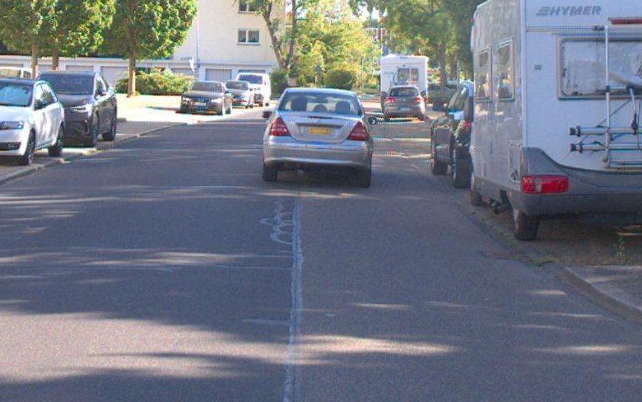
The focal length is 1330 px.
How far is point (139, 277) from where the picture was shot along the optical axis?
1014 cm

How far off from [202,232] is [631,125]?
14.3 ft

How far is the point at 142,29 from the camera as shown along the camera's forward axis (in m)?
73.1

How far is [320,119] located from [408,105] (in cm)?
3783

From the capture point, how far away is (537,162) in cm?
1341

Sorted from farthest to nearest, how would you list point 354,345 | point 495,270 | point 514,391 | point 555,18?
point 555,18 > point 495,270 > point 354,345 > point 514,391

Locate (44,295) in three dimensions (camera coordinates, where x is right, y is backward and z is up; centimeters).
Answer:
(-194, -935, -62)

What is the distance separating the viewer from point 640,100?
13.3 meters

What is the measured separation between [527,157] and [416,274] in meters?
2.62

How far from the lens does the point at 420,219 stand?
15879mm

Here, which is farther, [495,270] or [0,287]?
[495,270]

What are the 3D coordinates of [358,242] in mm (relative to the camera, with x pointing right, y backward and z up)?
(372, -13366, -389)

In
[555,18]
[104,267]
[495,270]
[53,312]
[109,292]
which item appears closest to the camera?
[53,312]

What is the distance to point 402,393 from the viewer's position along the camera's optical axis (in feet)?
22.4

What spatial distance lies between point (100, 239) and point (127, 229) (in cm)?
76

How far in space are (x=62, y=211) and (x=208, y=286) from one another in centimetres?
594

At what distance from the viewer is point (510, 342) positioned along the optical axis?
8.39m

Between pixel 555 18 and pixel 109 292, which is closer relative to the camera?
pixel 109 292

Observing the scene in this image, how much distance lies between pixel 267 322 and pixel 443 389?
2025 millimetres

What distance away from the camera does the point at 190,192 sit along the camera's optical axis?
17.8 metres

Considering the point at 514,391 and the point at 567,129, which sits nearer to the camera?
the point at 514,391

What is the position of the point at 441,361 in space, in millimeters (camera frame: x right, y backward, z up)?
(683, -7636, -860)

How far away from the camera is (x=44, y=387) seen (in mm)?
6700
